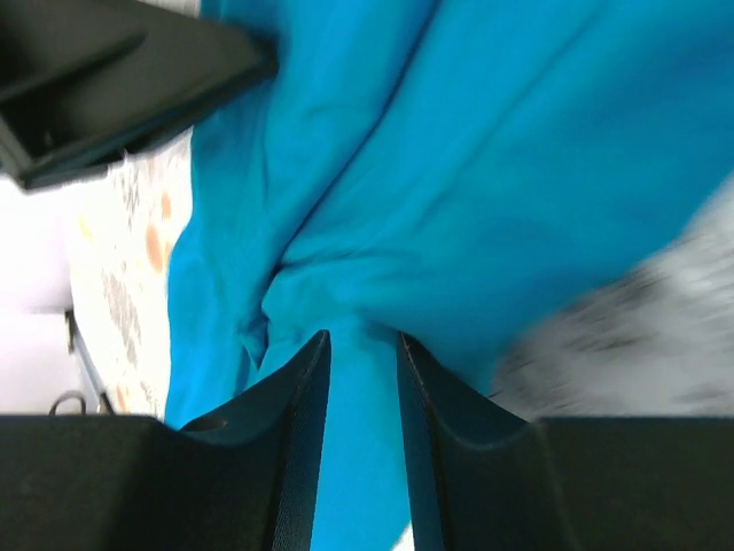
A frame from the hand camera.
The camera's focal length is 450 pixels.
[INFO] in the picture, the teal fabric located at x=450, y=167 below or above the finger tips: Above.
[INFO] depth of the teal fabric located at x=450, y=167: 0.12 m.
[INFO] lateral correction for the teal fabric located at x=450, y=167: Right by 0.02 m.
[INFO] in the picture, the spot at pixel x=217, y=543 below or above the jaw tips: Below.
